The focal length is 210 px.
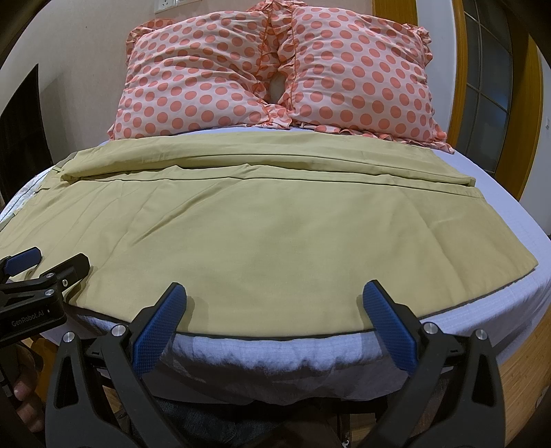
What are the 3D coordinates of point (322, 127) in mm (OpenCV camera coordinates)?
(98, -200, 402)

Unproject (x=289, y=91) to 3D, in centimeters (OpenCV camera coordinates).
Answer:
(3.3, -31.2, 43.0)

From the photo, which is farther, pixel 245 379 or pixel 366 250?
pixel 366 250

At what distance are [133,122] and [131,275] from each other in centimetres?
45.9

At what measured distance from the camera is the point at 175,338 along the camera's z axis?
0.09 m

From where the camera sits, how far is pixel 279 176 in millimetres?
223

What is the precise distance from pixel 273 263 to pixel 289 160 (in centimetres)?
14.8

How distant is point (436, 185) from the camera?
0.736 ft

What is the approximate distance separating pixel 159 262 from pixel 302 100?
1.368 ft

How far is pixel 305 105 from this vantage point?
1.294 feet

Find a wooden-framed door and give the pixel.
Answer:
(499,86)

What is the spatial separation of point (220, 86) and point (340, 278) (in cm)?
48.5

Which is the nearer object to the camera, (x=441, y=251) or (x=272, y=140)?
(x=441, y=251)

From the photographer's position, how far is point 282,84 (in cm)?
49.0

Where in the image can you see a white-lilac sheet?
(510, 221)

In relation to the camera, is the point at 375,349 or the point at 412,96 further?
the point at 412,96

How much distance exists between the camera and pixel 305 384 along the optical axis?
0.09 m

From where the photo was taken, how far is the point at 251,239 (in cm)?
14.8

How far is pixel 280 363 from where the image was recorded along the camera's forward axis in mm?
84
